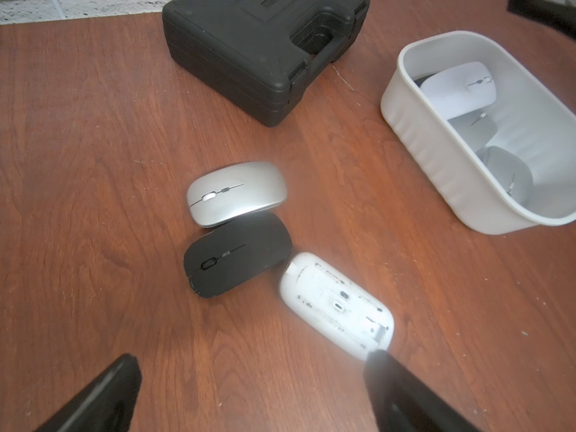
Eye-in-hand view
Q1. Robot: what's my move to the storage box at pixel (542,132) in my own frame, on all axes?
A1. Right: 36.0 cm, up: 4.5 cm, forward: 25.5 cm

Q2. The silver mouse at pixel (244,188) — depth?
A2. 25.8 cm

Q3. sideways offset the silver mouse at pixel (244,188) vs gripper
A3. Left: 1.1 cm

Q4. Distance, please: fingertips to the white plastic mouse at pixel (458,90).
A4. 37.9 cm

